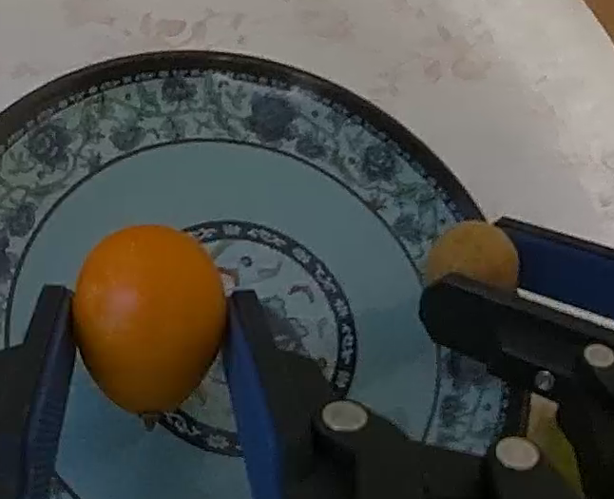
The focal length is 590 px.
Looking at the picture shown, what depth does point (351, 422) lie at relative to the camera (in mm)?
86

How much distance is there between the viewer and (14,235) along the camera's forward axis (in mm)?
139

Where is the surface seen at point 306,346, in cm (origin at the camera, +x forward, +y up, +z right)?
(16.3, -2.7, 0.1)

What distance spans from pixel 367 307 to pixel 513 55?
0.184 meters

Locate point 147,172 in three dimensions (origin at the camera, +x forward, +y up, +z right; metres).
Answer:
(0.166, 0.023, -0.047)

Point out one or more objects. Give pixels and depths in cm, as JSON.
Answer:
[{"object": "plate", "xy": [366, 133], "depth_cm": 19.5}]

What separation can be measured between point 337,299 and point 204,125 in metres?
0.068

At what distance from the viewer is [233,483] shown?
0.451 feet

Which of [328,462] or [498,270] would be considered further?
[498,270]

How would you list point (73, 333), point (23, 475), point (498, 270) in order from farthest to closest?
1. point (498, 270)
2. point (73, 333)
3. point (23, 475)

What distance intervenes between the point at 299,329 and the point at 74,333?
0.238 feet

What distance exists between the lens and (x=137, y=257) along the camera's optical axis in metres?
0.107

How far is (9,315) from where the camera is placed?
0.131 meters

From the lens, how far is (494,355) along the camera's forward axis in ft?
0.421

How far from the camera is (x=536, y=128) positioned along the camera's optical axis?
261mm

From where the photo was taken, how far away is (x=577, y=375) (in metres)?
0.112

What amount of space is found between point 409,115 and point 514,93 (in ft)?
0.244

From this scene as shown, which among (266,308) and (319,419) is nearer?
(319,419)
